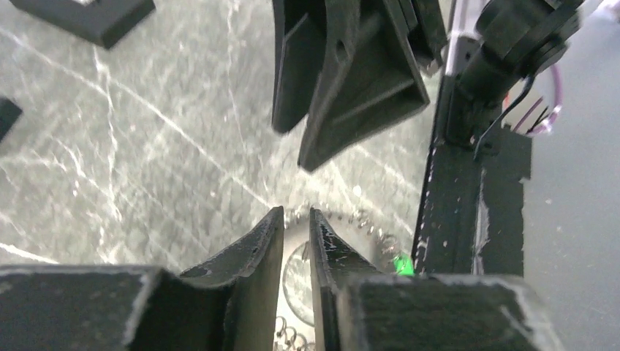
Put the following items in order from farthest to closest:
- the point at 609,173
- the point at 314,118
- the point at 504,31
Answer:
the point at 609,173 > the point at 504,31 > the point at 314,118

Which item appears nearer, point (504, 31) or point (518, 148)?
point (504, 31)

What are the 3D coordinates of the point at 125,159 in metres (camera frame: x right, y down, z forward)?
(-0.207, -0.020, 0.354)

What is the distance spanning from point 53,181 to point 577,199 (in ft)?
1.978

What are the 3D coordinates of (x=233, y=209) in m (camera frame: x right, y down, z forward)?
(-0.081, 0.034, 0.340)

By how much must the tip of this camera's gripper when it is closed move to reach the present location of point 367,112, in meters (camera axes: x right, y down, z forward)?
(0.039, -0.053, 0.027)

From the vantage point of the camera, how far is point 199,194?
1.129ft

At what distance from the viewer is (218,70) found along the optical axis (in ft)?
1.371

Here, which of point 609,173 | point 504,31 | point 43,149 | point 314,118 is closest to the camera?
point 314,118

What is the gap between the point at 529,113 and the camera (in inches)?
16.77

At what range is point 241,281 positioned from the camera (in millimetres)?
65

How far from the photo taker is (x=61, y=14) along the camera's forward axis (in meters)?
0.406

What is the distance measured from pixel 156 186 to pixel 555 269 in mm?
443

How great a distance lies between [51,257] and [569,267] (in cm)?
53.8

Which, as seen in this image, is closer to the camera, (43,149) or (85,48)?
(43,149)

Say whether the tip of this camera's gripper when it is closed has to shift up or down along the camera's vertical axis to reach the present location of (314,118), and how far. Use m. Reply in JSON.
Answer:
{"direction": "up", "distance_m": 0.048}

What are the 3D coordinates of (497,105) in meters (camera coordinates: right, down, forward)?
(0.250, -0.095, 0.415)

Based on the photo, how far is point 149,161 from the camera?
1.166 feet

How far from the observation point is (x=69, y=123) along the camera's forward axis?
0.367 metres

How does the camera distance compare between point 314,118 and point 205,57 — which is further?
point 205,57

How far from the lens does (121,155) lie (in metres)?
0.355

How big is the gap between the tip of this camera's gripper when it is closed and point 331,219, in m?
0.199

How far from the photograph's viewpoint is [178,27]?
17.51 inches

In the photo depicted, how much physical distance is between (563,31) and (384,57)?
27.3 cm

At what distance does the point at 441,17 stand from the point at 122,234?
333mm

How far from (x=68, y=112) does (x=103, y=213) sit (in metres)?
0.145

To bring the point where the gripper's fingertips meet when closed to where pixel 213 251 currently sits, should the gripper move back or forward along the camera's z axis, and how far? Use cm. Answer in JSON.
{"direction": "forward", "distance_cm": 17.0}
